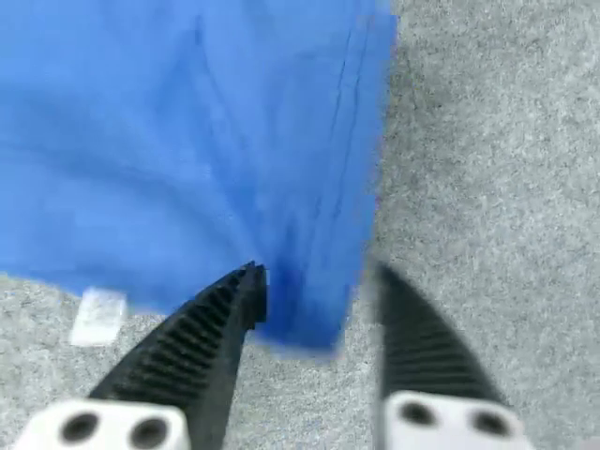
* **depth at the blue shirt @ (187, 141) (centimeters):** 22.3
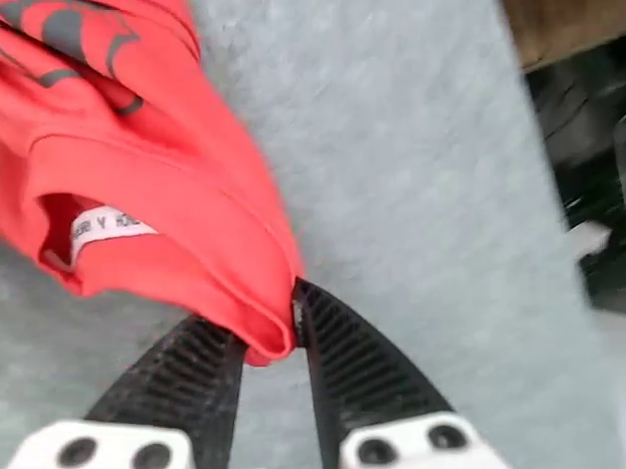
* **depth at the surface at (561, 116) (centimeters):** 103.0
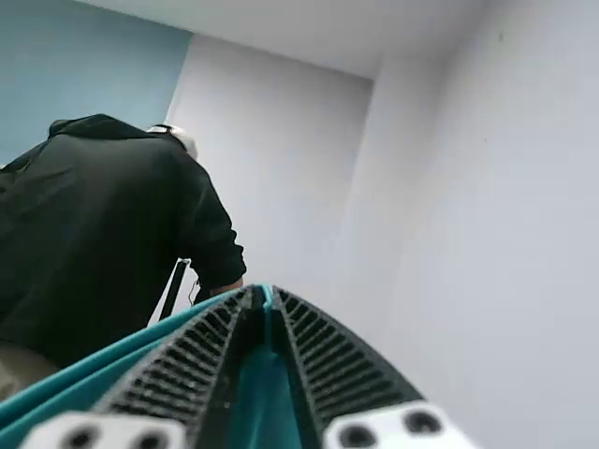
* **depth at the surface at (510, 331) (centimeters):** 98.6
